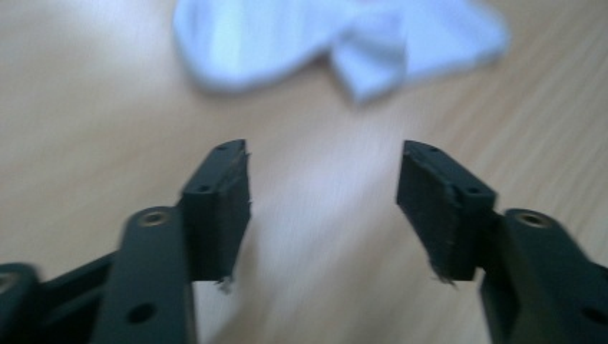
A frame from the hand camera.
<question>So is the spot at 588,217 further from the camera than 7 cm, would you say?</question>
<answer>Yes.</answer>
<question>How far away from the viewer does the spot at 425,121 sit? Give it in cm. Leave out the unit.</question>
<answer>15.8</answer>
<question>camera to the spot at 307,22 distance pls
Give it in cm. Leave out the unit.</question>
<answer>16.5</answer>
<question>Distance from the spot at 588,217 to the spot at 307,22? Give it in cm. Leave out the unit.</question>
<answer>16.4</answer>
<question>Compared with the spot at 516,128, is the spot at 415,152 closer to the camera?</question>
<answer>Yes.</answer>
<question>Is the gap between the camera and the spot at 329,98 smaller than 10 cm?</question>
<answer>No.</answer>
